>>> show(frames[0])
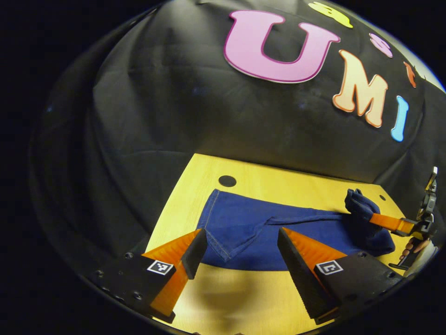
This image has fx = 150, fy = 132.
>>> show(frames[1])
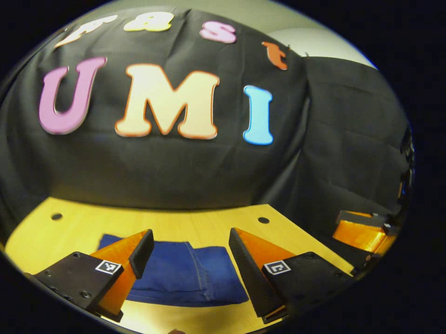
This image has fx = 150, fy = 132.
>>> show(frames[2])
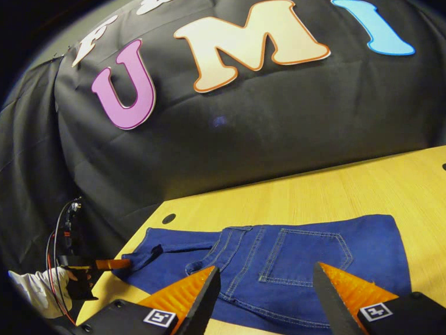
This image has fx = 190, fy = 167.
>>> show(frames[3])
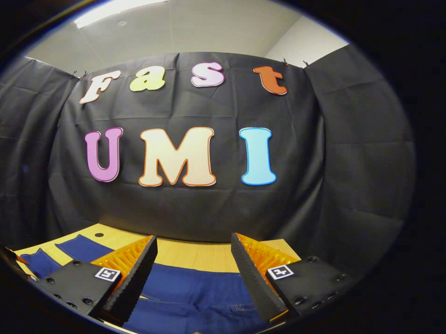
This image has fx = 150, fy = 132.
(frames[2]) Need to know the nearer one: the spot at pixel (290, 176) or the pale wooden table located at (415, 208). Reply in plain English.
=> Looks like the pale wooden table located at (415, 208).
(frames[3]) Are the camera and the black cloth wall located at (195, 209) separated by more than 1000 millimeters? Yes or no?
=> no
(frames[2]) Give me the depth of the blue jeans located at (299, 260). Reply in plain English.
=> Roughly 201 millimeters.
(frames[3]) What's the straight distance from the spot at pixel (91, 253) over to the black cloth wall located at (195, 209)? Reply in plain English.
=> Somewhere around 517 millimeters.
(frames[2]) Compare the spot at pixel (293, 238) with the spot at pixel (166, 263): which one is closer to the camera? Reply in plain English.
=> The closer one is the spot at pixel (293, 238).
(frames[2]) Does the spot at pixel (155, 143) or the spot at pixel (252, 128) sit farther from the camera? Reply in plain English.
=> Farther: the spot at pixel (155, 143)
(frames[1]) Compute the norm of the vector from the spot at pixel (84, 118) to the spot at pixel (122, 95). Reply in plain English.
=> Somewhere around 149 millimeters.
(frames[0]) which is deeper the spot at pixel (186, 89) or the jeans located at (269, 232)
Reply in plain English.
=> That would be the spot at pixel (186, 89).
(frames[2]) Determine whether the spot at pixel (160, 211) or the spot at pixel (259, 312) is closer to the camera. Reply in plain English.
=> The spot at pixel (259, 312) is closer.
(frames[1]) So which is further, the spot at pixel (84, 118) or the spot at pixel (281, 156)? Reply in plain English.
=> The spot at pixel (281, 156) is deeper.
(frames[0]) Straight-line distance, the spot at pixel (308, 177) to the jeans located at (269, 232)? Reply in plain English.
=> 361 millimeters
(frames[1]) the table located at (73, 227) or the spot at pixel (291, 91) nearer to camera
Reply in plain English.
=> The table located at (73, 227), it seems.
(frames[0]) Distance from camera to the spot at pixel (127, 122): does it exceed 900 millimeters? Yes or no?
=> no
